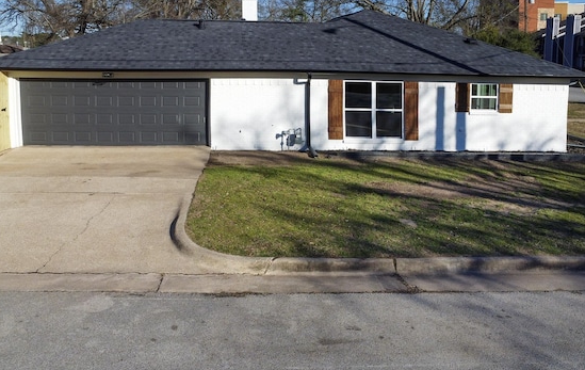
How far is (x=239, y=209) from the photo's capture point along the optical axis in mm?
9898

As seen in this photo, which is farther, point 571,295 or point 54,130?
point 54,130

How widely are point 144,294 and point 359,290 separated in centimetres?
227

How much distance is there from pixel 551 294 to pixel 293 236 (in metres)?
3.25

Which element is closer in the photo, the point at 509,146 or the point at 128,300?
the point at 128,300

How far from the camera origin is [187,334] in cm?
545

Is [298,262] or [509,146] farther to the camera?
[509,146]

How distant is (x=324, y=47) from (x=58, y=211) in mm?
11189

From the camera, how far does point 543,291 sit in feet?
22.7

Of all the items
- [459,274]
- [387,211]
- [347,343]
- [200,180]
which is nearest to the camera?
[347,343]

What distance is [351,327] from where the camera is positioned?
5.71 meters

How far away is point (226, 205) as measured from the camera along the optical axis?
33.5ft

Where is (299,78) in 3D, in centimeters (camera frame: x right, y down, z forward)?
(20, -291, 1730)

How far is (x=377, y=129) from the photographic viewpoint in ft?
58.7

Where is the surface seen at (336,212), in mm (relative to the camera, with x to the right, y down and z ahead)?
(682, 433, 9929)

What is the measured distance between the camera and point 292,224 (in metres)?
9.10

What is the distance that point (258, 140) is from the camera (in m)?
17.4

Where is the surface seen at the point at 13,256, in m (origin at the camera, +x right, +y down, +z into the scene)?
(-3.43, 0.88, 7.74)

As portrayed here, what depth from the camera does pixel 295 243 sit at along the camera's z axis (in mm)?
8162

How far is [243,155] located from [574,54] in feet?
175

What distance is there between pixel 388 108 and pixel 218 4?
2892cm

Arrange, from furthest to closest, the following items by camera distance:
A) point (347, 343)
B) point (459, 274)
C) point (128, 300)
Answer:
point (459, 274) > point (128, 300) > point (347, 343)

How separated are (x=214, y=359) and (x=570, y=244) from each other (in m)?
5.57
